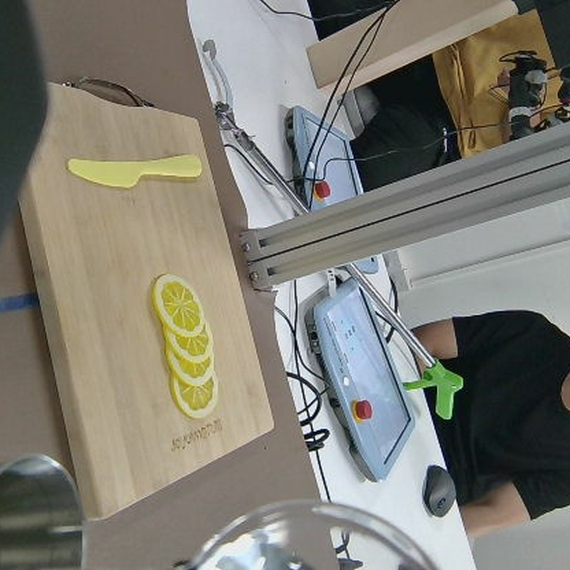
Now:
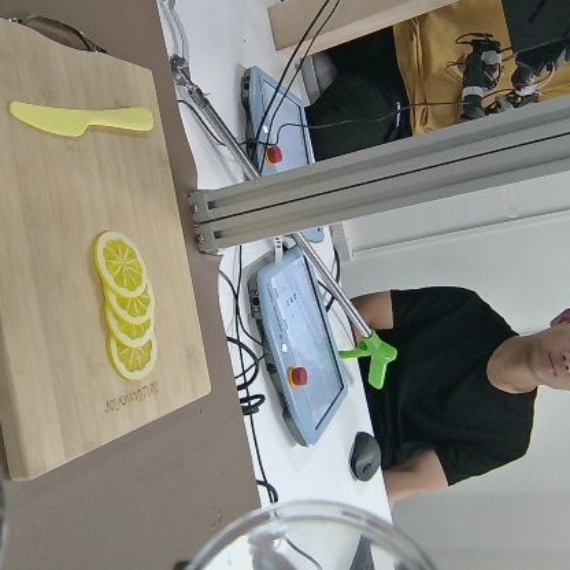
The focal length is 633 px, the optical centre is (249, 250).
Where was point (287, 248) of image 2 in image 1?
[341, 281]
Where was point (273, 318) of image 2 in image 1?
[332, 352]
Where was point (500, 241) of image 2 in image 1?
[565, 260]
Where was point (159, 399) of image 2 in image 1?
[223, 436]
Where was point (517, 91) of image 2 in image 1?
[565, 106]
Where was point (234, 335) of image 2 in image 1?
[295, 370]
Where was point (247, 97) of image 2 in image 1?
[292, 136]
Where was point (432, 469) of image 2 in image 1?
[512, 502]
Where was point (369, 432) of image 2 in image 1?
[441, 465]
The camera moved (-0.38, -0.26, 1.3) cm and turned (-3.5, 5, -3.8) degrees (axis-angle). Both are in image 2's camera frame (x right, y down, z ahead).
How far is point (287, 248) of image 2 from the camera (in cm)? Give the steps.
In image 1: (341, 281)
Lens distortion: small
Corrected for the turn = (341, 281) rotated by (3.5, -5, 3.8) degrees = (284, 246)
Parallax in x = 284 - 287 = -3 px, too small to triangulate
Depth: about 113.8 cm
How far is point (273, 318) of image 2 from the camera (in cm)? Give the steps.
In image 1: (332, 352)
Lens distortion: small
Corrected for the turn = (332, 352) rotated by (3.5, -5, 3.8) degrees = (270, 315)
Parallax in x = 270 - 273 = -3 px, too small to triangulate
Depth: about 98.1 cm
